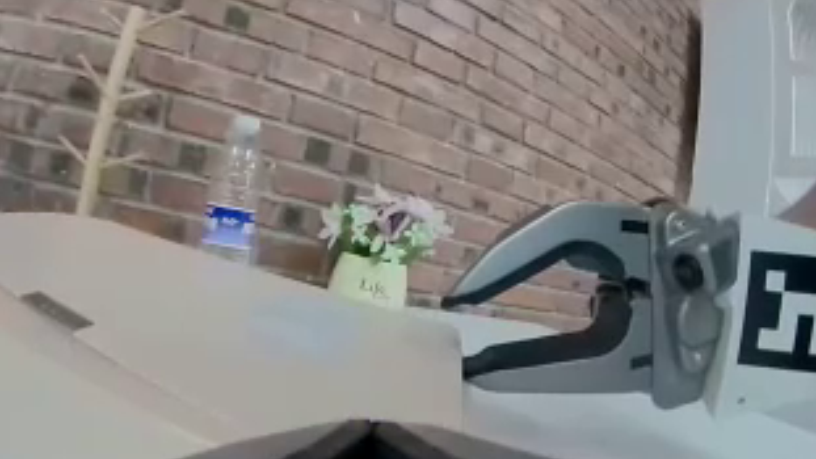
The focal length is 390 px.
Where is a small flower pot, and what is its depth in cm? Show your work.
Position in the image: (360, 279)
Edges: (331, 274), (406, 287)
Apparent size = √((406 - 331)² + (287 - 274)²) = 76 px
True size ≈ 11.9 cm
Distance from the camera = focal length · true size / apparent size = 390 · 11.9 / 76 = 61.1 cm
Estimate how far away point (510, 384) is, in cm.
19.6
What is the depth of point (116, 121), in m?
0.524
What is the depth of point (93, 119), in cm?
50.9
